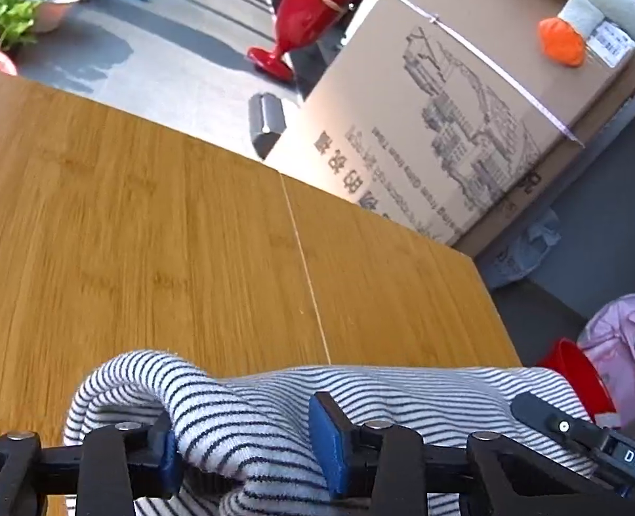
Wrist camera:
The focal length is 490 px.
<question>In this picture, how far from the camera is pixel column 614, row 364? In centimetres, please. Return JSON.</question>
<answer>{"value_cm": 125.3}</answer>
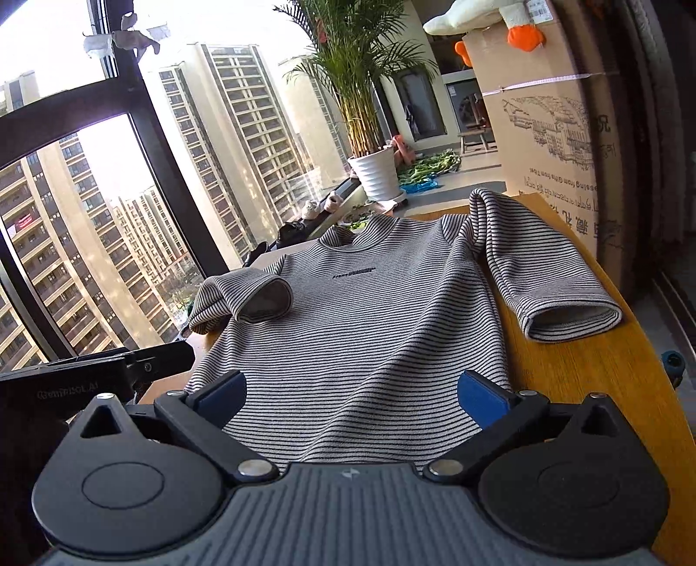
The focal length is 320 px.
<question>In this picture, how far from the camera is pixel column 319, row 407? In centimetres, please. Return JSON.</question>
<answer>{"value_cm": 24.1}</answer>
